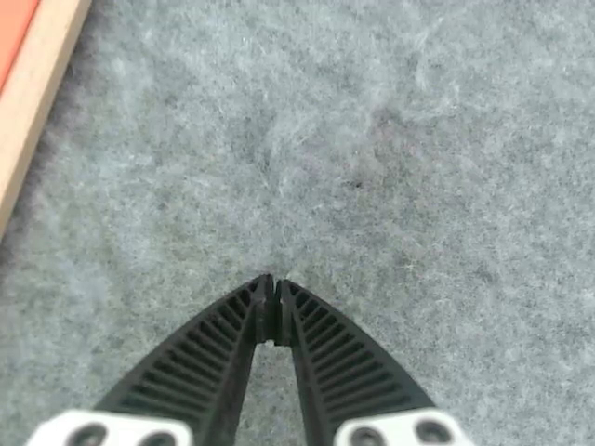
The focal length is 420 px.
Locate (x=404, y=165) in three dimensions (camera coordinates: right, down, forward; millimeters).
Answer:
(38, -22, 161)

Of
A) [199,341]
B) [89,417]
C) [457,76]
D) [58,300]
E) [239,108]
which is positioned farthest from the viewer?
[457,76]

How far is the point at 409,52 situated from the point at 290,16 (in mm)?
49

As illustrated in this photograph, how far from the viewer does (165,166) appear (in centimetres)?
13.7

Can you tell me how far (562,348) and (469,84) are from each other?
0.115 meters

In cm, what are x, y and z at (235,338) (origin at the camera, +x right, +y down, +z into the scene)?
(-1.7, 2.8, 10.4)

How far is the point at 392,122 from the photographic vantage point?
0.161m

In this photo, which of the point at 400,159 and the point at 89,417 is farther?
the point at 400,159

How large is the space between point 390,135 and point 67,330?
127mm

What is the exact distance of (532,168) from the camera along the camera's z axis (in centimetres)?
17.7

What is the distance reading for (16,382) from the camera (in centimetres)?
12.0

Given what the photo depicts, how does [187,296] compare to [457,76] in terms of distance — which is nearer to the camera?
[187,296]

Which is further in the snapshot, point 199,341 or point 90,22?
point 90,22

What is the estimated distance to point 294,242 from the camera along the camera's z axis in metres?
0.146

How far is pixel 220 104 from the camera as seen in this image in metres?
0.145

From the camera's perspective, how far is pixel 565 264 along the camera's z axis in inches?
6.93

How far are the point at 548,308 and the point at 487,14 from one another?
0.411ft

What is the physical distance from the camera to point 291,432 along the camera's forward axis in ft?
0.453

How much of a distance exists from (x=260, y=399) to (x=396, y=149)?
0.334 feet

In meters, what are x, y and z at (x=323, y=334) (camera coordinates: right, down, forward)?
(0.004, 0.027, 0.102)

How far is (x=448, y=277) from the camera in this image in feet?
0.529

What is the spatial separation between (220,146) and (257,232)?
0.032 m

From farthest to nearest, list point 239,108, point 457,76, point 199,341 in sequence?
point 457,76 → point 239,108 → point 199,341
